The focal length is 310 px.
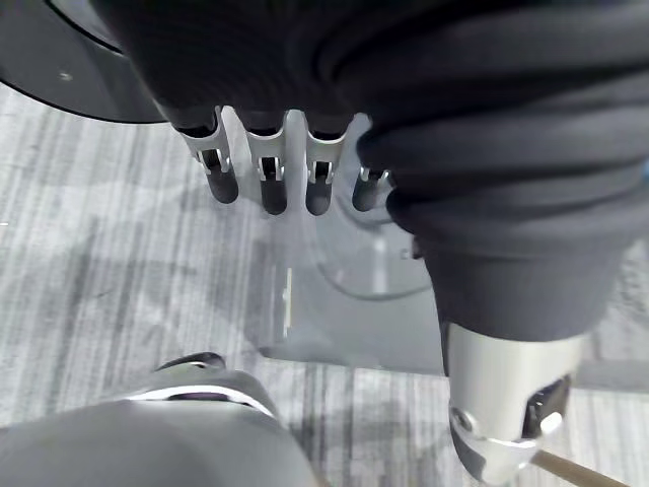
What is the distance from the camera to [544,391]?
8.1 centimetres

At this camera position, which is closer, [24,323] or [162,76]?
[162,76]

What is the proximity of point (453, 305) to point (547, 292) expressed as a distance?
0.063 feet

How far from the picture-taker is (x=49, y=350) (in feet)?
1.489

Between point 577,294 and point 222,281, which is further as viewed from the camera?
point 222,281

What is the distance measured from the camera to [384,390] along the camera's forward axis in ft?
1.994

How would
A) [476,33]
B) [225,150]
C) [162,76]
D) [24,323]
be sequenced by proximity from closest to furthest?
[476,33] → [162,76] → [225,150] → [24,323]

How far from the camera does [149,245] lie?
20.80 inches

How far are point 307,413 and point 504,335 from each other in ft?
1.833

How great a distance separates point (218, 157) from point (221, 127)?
0.018m

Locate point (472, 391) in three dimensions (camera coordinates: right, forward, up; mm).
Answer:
(39, 87, -39)

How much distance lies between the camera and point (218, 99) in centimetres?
8.4

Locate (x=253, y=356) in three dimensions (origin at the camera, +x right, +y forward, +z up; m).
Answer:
(-0.141, 0.544, -0.183)

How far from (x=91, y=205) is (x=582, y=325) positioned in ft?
2.109

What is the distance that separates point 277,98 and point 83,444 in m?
0.138

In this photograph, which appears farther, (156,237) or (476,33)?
(156,237)

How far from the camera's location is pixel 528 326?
6.7 centimetres

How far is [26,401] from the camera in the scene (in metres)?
0.433

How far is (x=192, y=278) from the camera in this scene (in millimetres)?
539

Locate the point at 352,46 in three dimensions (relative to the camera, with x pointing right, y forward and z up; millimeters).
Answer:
(3, 52, 35)

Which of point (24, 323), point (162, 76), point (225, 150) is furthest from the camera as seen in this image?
point (24, 323)

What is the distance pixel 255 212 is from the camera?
1.974 ft

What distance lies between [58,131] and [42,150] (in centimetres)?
4.2
